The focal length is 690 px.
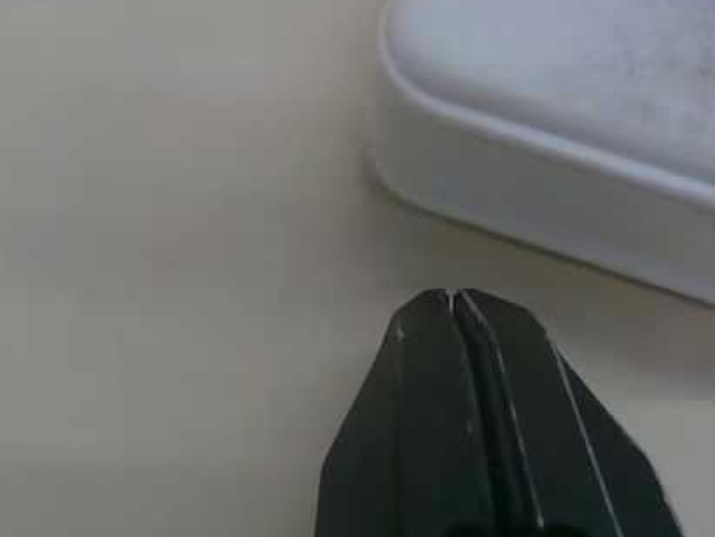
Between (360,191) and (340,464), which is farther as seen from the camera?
(360,191)

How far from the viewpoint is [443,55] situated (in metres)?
0.09

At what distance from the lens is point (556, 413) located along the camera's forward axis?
64 millimetres

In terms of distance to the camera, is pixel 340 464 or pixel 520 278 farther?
pixel 520 278

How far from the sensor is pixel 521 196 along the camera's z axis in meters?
0.10

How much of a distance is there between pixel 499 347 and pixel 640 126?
36mm

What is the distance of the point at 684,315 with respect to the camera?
105 millimetres

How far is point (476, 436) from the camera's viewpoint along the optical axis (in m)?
0.06

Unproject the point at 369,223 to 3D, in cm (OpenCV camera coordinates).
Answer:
(0.2, -0.7, 11.2)

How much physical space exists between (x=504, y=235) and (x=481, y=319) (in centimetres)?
3.8

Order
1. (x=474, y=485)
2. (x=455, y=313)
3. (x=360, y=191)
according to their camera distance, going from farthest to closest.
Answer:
(x=360, y=191) → (x=455, y=313) → (x=474, y=485)

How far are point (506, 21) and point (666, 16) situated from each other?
0.02m

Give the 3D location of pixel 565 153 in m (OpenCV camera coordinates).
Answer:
(0.027, -0.015, 0.088)

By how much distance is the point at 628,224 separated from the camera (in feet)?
0.31

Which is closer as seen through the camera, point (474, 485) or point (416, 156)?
point (474, 485)

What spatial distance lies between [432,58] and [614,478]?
0.188 ft

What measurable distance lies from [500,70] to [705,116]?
0.03 meters

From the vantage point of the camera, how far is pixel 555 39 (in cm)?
9.2

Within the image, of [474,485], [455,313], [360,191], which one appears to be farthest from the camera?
[360,191]

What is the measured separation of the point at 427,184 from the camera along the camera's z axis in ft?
0.34

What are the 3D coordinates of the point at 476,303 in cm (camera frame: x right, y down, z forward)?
(1.4, 0.4, 7.9)

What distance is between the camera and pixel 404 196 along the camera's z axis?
111 millimetres

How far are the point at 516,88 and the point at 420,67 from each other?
0.01 metres
